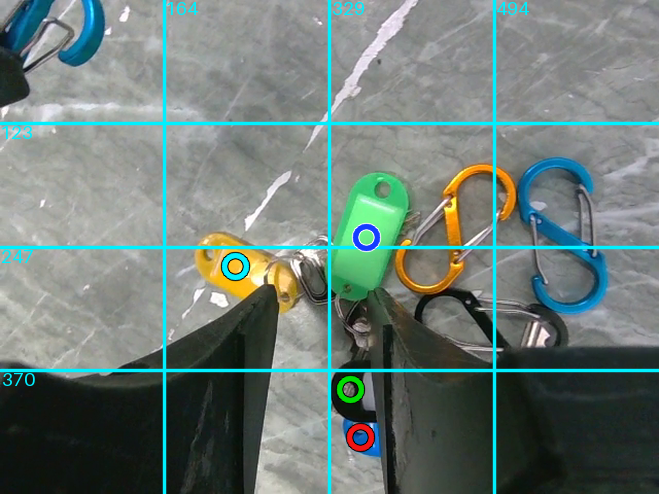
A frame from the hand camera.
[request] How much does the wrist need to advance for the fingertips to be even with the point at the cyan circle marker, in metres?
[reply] The gripper's remaining advance to be level with the point at the cyan circle marker is 0.017m.
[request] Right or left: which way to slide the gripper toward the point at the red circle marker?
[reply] To bring the tool in line with the point at the red circle marker, nudge it right.
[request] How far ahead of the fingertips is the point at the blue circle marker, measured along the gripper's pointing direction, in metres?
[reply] Projected onto the approach axis, the distance from the fingertips to the point at the blue circle marker comes to 0.015m.
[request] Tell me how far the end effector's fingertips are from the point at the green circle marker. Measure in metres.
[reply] The gap between the jaw tips and the point at the green circle marker is about 0.037m.
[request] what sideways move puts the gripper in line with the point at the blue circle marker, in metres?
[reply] Lining my fingers up with the point at the blue circle marker takes a sideways move of 0.014m to the right.
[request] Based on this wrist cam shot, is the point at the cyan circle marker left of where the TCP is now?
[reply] yes
